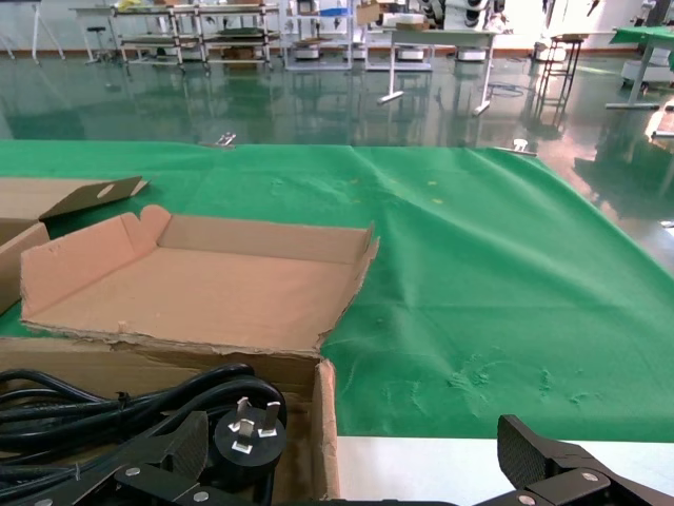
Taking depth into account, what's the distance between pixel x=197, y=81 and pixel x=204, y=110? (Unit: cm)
99.9 centimeters.
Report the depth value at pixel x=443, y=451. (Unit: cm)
24.0 centimeters.
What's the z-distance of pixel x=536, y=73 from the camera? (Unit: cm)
426.3 centimeters.
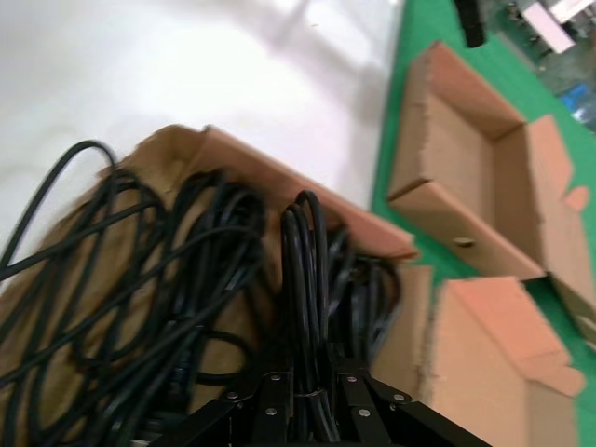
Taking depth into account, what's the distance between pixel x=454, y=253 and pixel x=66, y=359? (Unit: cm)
34.1 centimeters.
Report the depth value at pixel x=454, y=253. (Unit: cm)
37.6 centimeters.
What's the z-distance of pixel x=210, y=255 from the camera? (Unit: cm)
22.3 centimeters.
